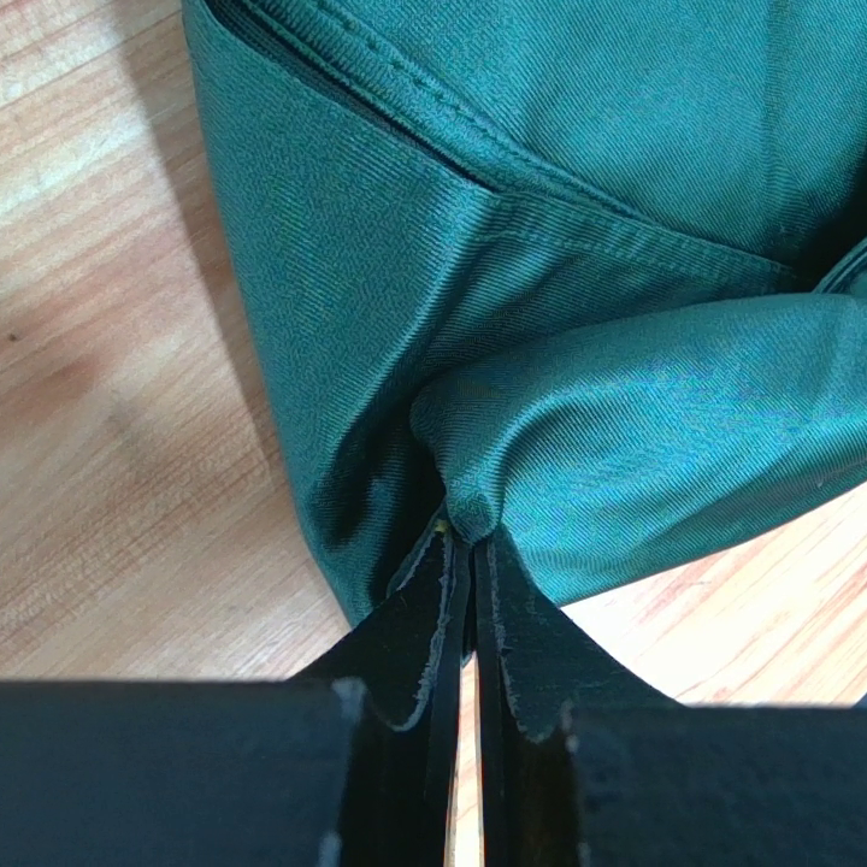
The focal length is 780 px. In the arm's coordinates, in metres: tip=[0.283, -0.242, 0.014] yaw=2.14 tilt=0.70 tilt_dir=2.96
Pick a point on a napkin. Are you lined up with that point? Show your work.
Napkin: pixel (635, 389)
Spot straight below the gripper: (452, 523)
Gap right in the picture: about 0.027 m
Gap up in the picture: about 0.030 m
Picture right, in the arm's axes = (cos(yaw), sin(yaw)) = (cos(2.14), sin(2.14)) = (-0.539, 0.842)
Picture up, in the arm's axes = (-sin(yaw), cos(yaw)) = (-0.842, -0.539)
Move = gap right * picture right + gap up * picture up = 0.027 * (-0.539, 0.842) + 0.030 * (-0.842, -0.539) = (-0.040, 0.007) m
New position = tip + move = (0.283, -0.242) + (-0.040, 0.007) = (0.243, -0.235) m
Distance to move = sqrt((-0.040)^2 + 0.007^2) = 0.041 m
Lined up (within 0.02 m)? 0.041 >= 0.02, so no
